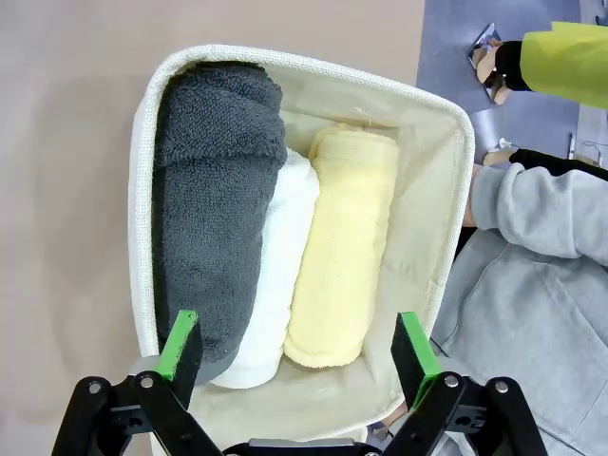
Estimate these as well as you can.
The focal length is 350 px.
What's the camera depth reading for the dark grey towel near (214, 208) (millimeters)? 170 millimetres
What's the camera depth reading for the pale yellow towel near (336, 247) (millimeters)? 272 millimetres
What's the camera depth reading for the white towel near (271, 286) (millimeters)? 259 millimetres
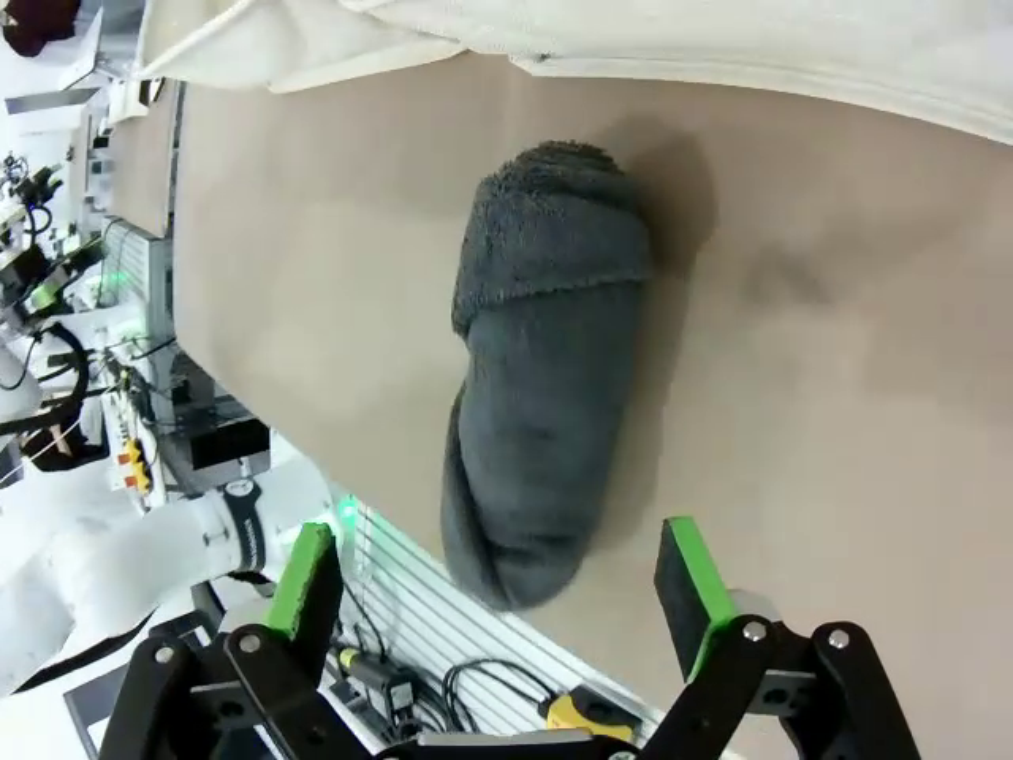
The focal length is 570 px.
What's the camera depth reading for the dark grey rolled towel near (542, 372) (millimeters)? 214 millimetres
